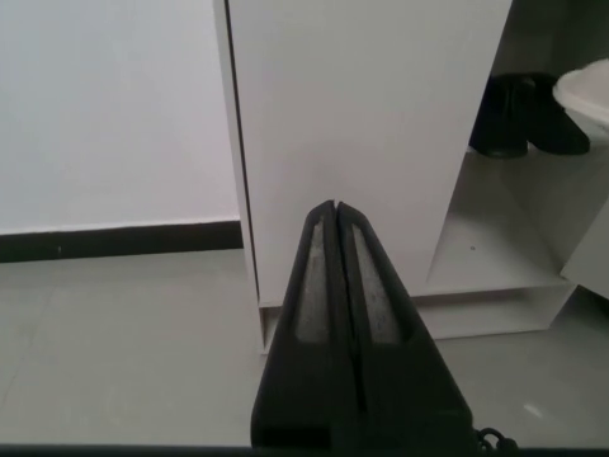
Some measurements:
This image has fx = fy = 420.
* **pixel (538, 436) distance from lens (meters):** 0.683
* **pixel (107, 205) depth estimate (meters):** 0.870
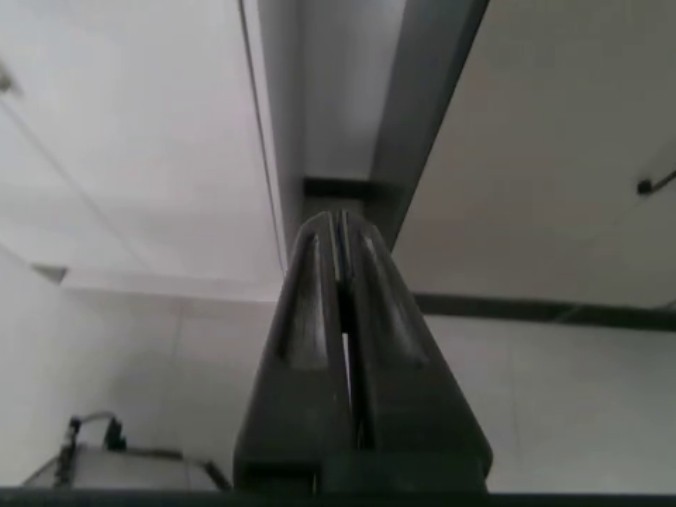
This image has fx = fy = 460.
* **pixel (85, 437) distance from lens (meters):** 0.974
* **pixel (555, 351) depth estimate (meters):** 1.118
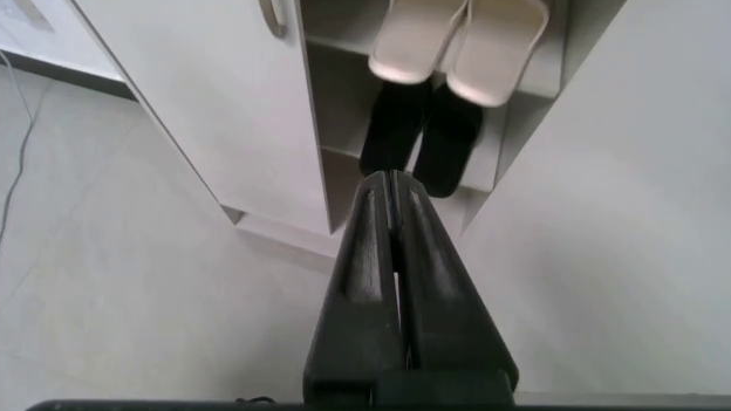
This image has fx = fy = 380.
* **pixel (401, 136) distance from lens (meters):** 0.695
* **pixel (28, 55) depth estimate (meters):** 1.079
